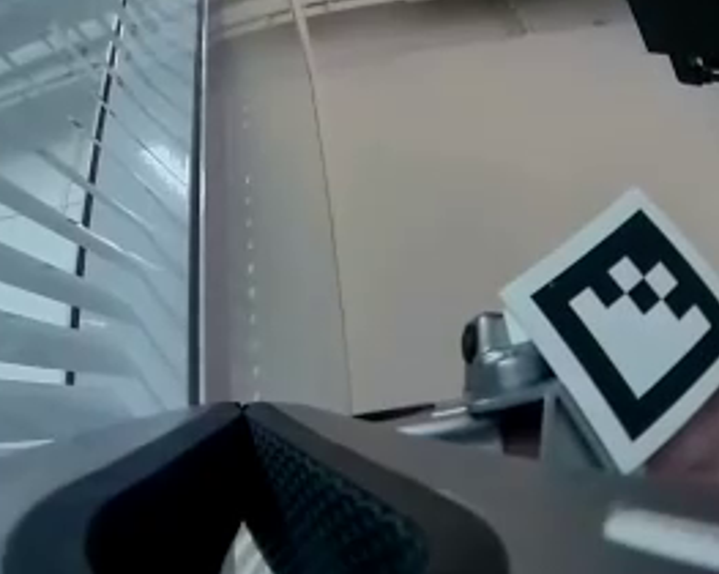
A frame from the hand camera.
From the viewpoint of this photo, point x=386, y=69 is 1.67 meters away.
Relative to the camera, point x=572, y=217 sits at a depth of 1.60 meters.
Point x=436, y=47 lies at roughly 1.69 meters from the camera.
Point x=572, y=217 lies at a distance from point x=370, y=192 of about 0.79 meters.
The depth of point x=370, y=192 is 1.60 meters.
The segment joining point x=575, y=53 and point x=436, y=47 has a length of 0.65 meters.
